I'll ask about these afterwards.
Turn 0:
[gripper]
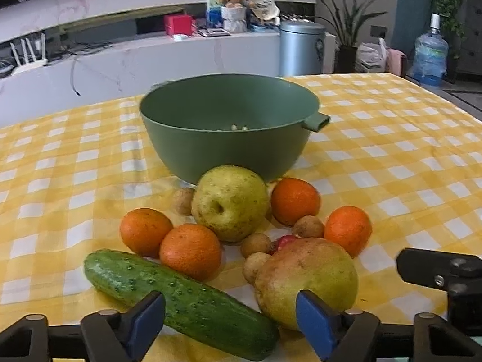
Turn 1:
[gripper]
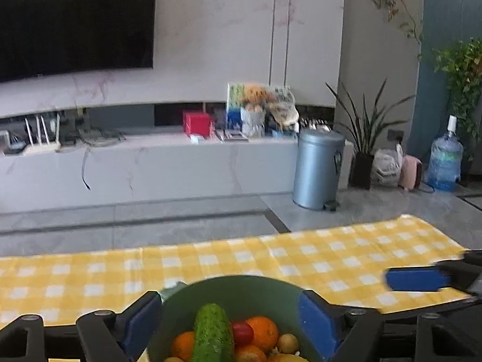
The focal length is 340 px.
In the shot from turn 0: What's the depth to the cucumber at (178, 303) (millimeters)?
201 millimetres

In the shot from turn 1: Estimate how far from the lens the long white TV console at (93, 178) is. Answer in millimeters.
1586 millimetres

